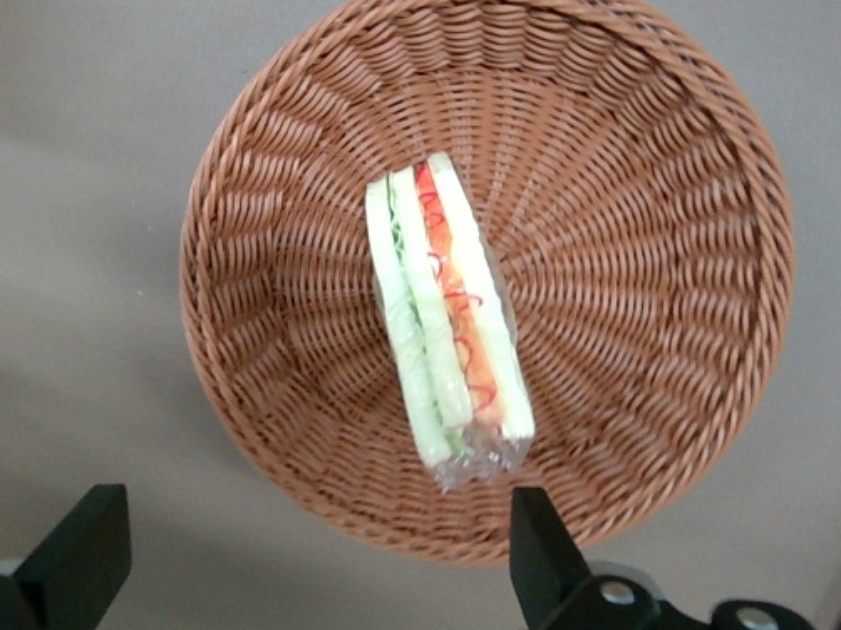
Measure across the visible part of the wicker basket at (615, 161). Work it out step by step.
True span ≈ 29.0 cm
Edge pixels: (185, 323), (786, 203)
Apparent span = √((786 − 185)² + (323 − 203)²) = 613 px
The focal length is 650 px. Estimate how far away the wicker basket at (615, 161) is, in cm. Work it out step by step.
Depth = focal length × true span / apparent span = 650 × 29.0 / 613 = 30.8 cm
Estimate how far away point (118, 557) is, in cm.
14.3
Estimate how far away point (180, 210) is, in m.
0.369
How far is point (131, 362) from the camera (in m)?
0.389
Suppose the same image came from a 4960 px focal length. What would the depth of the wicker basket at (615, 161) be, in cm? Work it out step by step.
Depth = focal length × true span / apparent span = 4960 × 29.0 / 613 = 234.6 cm
